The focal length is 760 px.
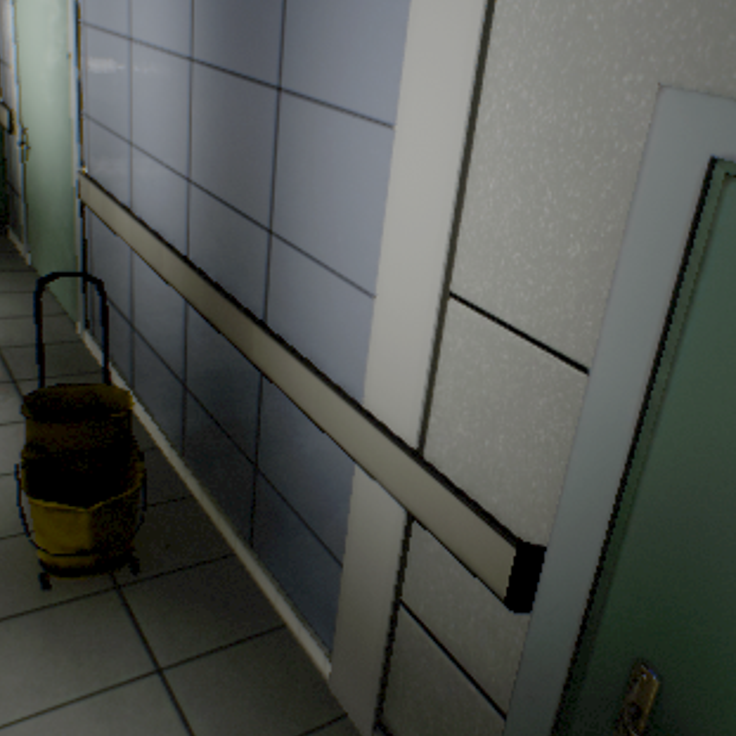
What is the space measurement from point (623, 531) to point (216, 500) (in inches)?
97.4

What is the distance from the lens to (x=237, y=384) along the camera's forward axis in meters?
3.27

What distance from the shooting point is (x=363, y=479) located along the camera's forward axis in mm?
2405

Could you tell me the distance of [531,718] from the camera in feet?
6.02

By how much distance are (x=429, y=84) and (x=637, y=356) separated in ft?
2.96

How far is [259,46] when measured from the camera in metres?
2.72

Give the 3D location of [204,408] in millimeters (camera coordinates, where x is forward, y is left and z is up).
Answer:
(3646, 710, -186)

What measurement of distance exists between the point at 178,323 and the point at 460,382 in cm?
216

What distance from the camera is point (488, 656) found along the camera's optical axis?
6.55ft

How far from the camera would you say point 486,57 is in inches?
68.1

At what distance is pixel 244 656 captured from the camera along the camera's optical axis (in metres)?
2.93

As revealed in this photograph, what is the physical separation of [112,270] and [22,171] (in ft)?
7.51

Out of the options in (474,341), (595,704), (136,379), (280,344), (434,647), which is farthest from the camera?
(136,379)

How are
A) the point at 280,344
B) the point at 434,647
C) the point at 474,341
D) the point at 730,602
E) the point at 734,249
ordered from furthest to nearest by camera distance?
1. the point at 280,344
2. the point at 434,647
3. the point at 474,341
4. the point at 730,602
5. the point at 734,249

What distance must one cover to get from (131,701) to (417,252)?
183 cm

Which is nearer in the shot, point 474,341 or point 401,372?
point 474,341

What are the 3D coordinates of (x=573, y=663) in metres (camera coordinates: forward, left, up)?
(1.70, -0.48, -0.69)

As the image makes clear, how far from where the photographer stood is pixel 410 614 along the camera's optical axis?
7.59 feet

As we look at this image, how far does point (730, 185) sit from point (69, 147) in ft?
15.4

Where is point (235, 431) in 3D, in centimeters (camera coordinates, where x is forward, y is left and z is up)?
(336, 53, -27)

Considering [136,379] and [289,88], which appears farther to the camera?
[136,379]

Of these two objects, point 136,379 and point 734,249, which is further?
point 136,379

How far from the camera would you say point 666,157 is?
4.29ft
